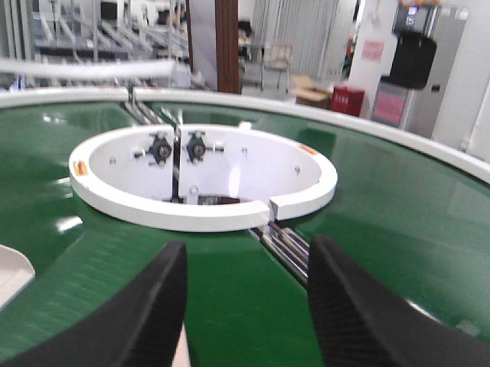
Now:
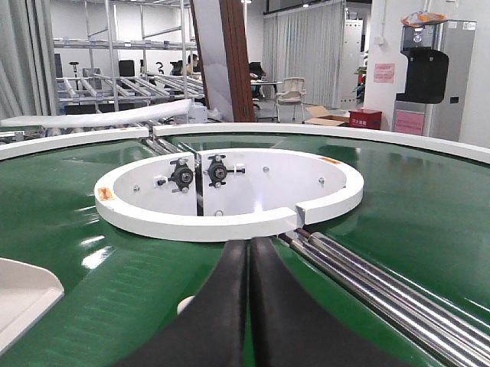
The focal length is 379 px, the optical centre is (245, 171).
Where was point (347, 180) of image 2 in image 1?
[322, 174]
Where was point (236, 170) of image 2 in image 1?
[214, 149]
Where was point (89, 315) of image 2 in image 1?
[60, 301]
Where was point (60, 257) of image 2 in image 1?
[31, 234]
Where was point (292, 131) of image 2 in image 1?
[274, 110]
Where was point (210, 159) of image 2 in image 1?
[189, 135]
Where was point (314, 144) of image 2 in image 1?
[294, 125]
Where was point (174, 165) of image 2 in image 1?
[152, 138]
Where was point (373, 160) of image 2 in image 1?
[349, 151]
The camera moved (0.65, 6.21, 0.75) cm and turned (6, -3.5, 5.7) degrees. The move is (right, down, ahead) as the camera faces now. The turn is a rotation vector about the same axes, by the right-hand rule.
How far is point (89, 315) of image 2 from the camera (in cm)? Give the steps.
Match in image 1: (60, 301)
Lens distortion: small
With the camera's turn undone = (60, 301) rotated by (-6, 3.5, -5.7) degrees = (96, 360)
Parallax in y = 360 − 315 = 45 px
Pixels from centre = 360 − 171 = 189 px
Depth = (focal length × move down − pixels from centre × move ahead) ÷ parallax = (379 × 6.21 − 189 × 0.75) ÷ 45 = (2353.59 − 141.75) ÷ 45 = 2211.84 ÷ 45 = 49.2 cm
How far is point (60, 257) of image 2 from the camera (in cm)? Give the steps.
Match in image 1: (31, 234)
Lens distortion: small
With the camera's turn undone = (31, 234) rotated by (-6, 3.5, -5.7) degrees = (65, 293)
Parallax in y = 293 − 257 = 36 px
Pixels from centre = 293 − 171 = 122 px
Depth = (focal length × move down − pixels from centre × move ahead) ÷ parallax = (379 × 6.21 − 122 × 0.75) ÷ 36 = (2353.59 − 91.5) ÷ 36 = 2262.09 ÷ 36 = 62.8 cm
